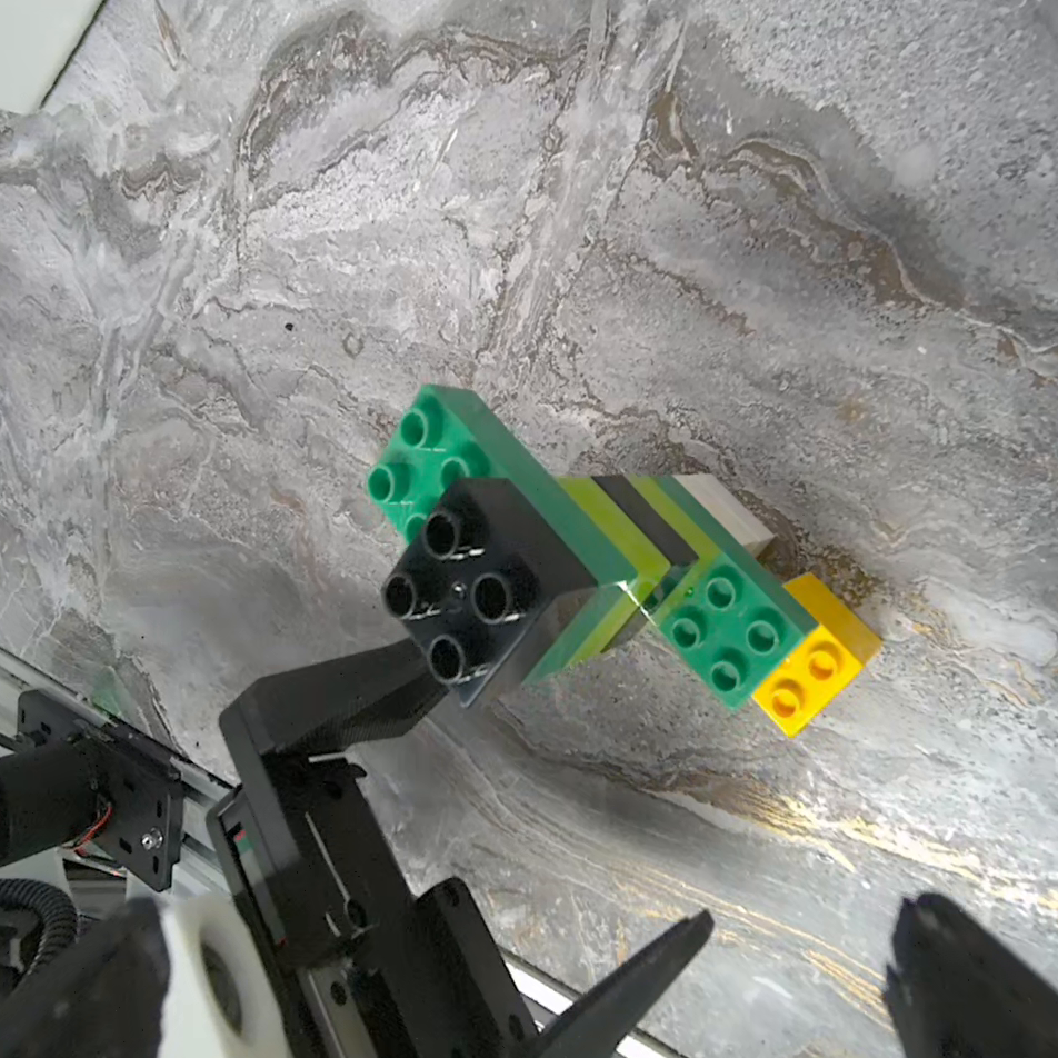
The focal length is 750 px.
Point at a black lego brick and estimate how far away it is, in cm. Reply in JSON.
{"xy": [489, 584], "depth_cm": 14.3}
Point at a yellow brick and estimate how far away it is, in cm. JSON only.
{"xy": [830, 658], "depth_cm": 21.1}
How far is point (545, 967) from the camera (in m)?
0.33
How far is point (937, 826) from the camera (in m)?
0.24
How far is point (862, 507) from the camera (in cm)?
25.2
